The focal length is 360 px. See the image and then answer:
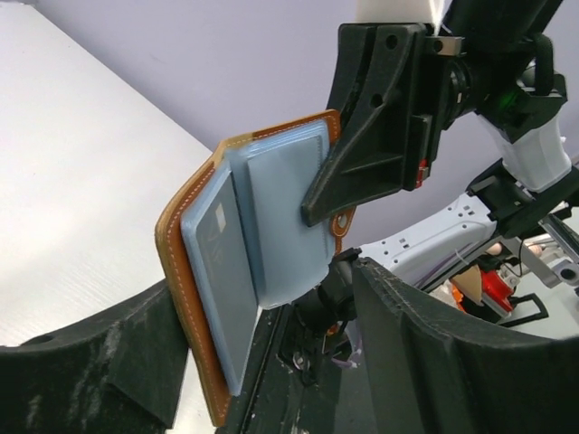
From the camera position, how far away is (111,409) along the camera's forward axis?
0.220ft

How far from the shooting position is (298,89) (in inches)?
28.19

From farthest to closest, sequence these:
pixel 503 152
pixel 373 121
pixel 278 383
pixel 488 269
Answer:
pixel 488 269
pixel 278 383
pixel 503 152
pixel 373 121

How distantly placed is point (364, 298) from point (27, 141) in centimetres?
54.7

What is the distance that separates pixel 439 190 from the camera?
75.6 centimetres

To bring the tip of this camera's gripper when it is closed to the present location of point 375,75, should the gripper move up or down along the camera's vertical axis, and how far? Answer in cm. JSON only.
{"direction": "up", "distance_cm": 10.3}

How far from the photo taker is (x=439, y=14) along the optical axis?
0.701 ft

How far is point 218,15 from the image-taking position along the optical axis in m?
0.678

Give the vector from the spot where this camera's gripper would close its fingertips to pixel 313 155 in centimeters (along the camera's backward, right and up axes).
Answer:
(-4.9, 1.8, 5.6)

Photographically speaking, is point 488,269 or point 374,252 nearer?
point 374,252

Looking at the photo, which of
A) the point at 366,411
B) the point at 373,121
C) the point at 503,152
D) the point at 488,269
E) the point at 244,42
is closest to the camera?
the point at 366,411

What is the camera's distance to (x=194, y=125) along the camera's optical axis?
786 mm

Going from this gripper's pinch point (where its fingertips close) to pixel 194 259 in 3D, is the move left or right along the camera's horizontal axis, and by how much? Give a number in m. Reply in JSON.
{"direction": "left", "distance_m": 0.023}

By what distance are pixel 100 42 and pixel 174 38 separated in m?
0.167

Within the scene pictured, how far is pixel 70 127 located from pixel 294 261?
51.4 centimetres

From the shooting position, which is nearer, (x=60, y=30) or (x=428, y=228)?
(x=428, y=228)

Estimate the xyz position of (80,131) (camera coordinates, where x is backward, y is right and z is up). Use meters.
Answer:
(-0.554, -0.333, 0.142)

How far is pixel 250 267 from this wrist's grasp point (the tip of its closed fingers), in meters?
0.044

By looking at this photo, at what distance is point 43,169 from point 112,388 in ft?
1.642

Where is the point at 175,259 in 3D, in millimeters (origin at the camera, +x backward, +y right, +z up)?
(-100, -33, -11)

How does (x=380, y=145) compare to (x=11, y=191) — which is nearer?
(x=380, y=145)

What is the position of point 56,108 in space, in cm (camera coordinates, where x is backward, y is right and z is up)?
(-55.3, -37.2, 17.9)

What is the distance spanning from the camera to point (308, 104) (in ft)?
2.380

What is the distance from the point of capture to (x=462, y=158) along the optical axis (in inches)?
28.19

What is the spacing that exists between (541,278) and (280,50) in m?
0.732

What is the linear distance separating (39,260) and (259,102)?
0.510 m

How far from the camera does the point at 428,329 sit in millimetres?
72
